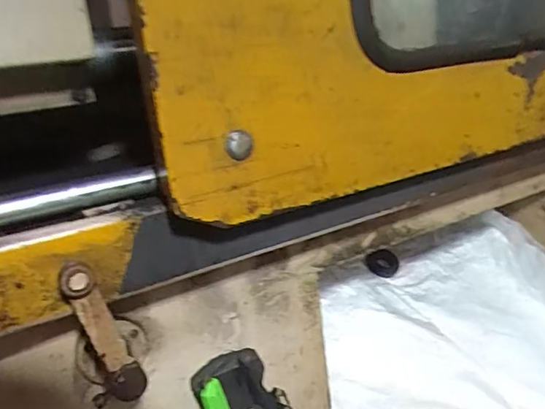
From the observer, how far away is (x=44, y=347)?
54.8cm

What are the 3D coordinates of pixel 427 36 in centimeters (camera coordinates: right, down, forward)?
(26.4, -28.4, 85.1)

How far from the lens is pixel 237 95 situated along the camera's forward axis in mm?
502

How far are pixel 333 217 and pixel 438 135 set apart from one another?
17.0 centimetres

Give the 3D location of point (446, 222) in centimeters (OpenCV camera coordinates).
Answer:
(29.1, 3.0, 83.9)

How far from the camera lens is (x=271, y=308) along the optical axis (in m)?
0.686

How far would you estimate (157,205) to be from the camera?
52.7cm

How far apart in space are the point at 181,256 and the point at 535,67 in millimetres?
555

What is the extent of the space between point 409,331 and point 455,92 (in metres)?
0.496

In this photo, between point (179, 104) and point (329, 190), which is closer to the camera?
point (179, 104)

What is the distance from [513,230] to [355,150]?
731 millimetres

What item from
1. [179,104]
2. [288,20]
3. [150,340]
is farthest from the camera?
[150,340]

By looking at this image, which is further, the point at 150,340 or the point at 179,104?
the point at 150,340

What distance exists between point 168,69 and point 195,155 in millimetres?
83

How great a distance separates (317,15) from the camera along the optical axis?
1.758 ft

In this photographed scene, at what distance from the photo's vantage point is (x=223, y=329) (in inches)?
25.91

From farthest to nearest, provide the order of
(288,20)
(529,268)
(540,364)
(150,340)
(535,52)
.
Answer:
1. (529,268)
2. (540,364)
3. (535,52)
4. (150,340)
5. (288,20)

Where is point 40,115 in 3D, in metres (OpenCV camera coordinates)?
(-0.335, -0.128, 0.725)

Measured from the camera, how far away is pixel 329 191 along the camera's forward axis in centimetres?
57.2

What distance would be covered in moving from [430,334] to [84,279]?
722 millimetres

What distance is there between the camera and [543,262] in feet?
3.624

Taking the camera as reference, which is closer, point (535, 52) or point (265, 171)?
point (265, 171)

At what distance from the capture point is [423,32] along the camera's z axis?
0.830 metres
